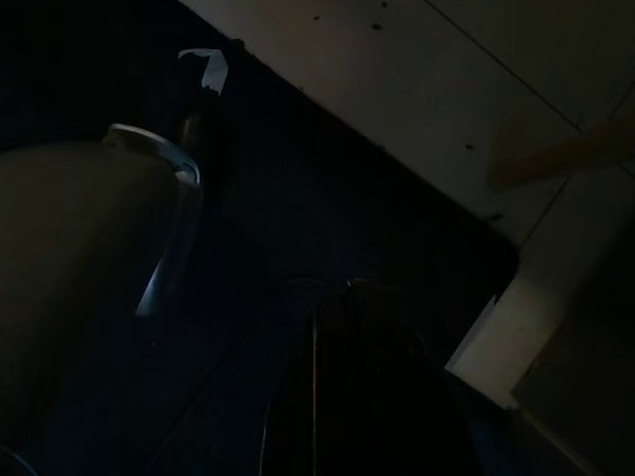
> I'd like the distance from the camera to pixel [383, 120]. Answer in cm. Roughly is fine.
61 cm
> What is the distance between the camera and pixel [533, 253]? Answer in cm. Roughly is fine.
65 cm
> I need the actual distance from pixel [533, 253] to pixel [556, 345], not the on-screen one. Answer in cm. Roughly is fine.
12 cm
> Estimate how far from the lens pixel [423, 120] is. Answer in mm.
612 mm
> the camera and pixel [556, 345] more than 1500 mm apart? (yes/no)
no
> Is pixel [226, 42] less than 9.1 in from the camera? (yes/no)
no
